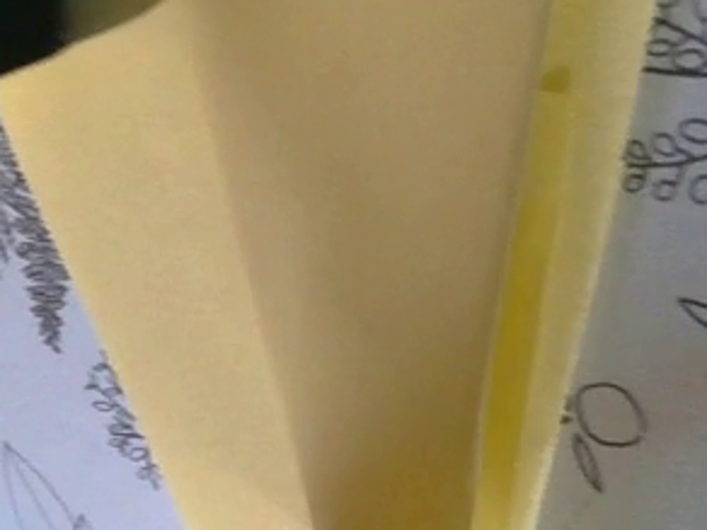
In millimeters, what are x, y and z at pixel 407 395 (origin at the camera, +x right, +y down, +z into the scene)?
(5, 12, 91)

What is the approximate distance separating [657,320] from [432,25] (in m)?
0.030

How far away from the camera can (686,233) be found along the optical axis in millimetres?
76

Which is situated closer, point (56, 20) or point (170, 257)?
point (56, 20)

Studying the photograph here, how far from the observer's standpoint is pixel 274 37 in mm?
87

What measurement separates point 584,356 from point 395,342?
0.056ft

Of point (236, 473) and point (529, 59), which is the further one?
point (236, 473)

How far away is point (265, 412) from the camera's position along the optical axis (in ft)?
0.334

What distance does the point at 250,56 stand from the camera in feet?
0.293

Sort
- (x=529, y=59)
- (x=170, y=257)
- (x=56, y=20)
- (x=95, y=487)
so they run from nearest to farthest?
(x=56, y=20)
(x=529, y=59)
(x=170, y=257)
(x=95, y=487)

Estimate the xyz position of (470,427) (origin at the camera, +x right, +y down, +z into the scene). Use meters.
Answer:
(0.010, 0.015, 0.088)

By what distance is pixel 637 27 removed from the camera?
0.073 metres

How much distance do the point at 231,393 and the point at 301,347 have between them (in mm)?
13

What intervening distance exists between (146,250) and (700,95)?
6.1cm

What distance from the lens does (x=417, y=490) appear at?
9.3 cm

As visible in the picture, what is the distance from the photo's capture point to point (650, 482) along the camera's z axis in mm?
82

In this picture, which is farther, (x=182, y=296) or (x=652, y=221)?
(x=182, y=296)

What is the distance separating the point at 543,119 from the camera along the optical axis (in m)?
0.078

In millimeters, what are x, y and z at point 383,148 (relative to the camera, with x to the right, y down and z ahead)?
(3, -10, 85)

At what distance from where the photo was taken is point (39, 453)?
0.432 feet

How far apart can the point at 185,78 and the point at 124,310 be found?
0.032m

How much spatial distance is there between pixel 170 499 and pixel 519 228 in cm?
6.1

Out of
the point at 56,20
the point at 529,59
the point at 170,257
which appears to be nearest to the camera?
the point at 56,20
